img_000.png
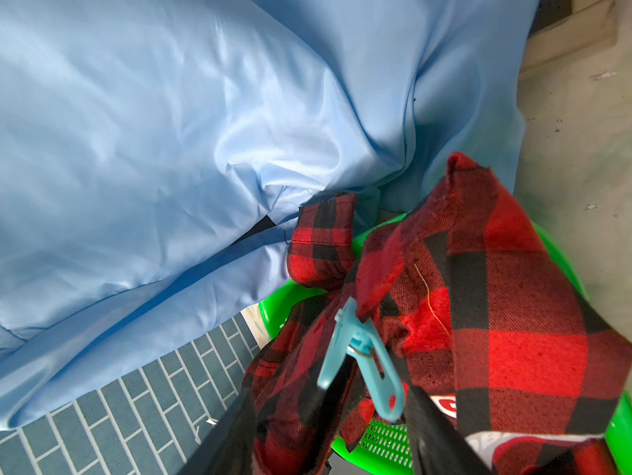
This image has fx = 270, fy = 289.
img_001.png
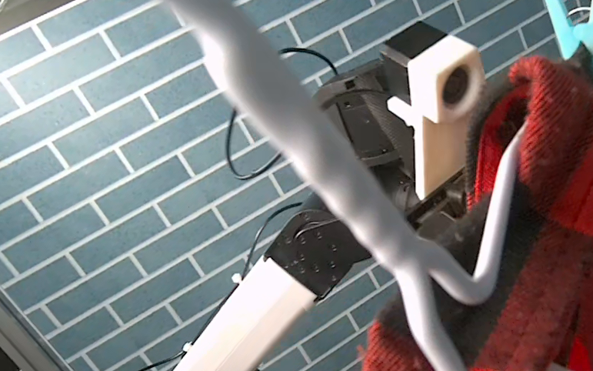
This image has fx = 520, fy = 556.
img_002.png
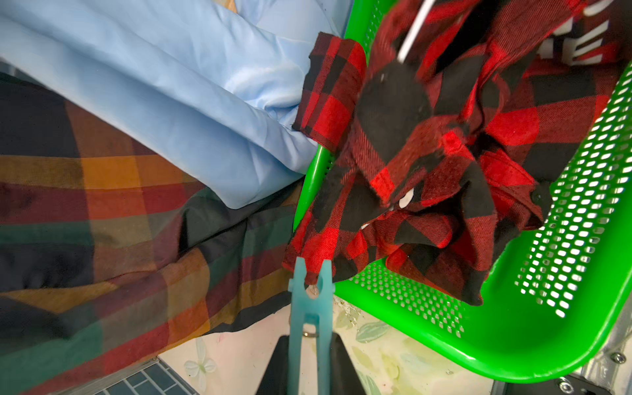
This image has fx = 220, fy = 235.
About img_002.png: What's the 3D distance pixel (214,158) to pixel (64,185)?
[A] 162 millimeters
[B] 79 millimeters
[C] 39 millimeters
[A]
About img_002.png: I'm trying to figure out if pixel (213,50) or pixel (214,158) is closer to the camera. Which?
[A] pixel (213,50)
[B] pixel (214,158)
[B]
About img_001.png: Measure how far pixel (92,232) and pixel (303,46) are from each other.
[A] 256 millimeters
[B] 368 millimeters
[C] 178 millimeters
[B]
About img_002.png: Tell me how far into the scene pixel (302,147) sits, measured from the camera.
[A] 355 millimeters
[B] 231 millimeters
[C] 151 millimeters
[B]
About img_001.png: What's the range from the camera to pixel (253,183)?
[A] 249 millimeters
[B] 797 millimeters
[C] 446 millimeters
[B]
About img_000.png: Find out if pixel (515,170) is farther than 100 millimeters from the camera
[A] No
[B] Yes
[B]
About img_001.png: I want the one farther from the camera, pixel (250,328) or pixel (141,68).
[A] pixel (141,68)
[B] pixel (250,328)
[A]
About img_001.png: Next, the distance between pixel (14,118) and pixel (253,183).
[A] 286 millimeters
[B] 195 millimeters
[A]
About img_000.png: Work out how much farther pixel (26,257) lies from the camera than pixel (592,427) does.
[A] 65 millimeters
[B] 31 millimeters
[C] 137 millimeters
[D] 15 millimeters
[A]
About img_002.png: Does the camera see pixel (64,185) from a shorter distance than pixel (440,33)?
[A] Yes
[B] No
[B]
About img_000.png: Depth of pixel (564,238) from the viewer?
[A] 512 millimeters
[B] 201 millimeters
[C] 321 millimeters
[B]
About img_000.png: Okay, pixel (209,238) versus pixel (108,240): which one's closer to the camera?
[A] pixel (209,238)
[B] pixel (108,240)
[B]
